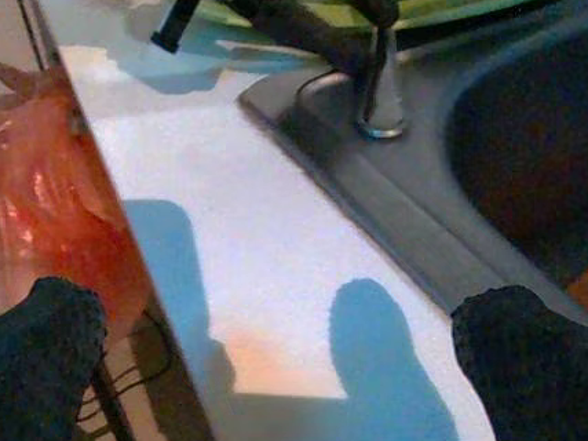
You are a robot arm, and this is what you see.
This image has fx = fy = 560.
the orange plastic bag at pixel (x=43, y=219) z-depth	44.8 cm.
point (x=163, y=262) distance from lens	18.4 cm.
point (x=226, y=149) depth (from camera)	23.1 cm.
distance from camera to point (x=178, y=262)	18.3 cm.
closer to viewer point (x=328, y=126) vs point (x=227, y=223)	Point (x=227, y=223).
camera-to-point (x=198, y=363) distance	15.1 cm.
